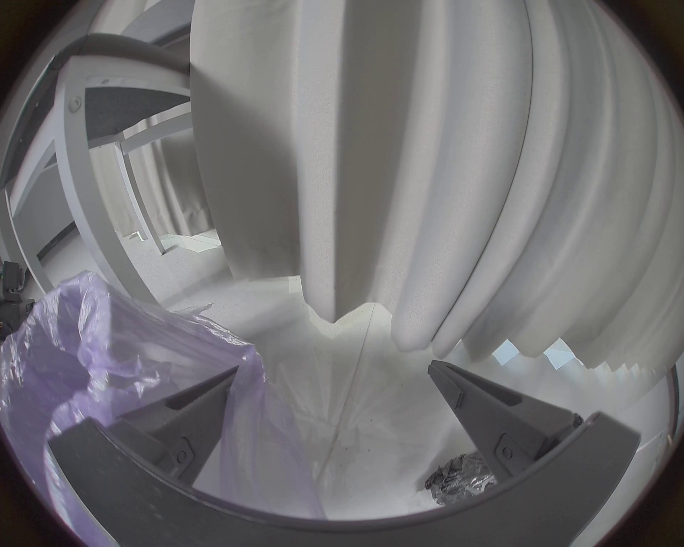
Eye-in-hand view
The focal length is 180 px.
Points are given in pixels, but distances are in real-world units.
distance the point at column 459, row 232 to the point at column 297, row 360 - 279mm
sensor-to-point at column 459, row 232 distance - 147mm
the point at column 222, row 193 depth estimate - 254mm
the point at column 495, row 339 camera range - 209mm
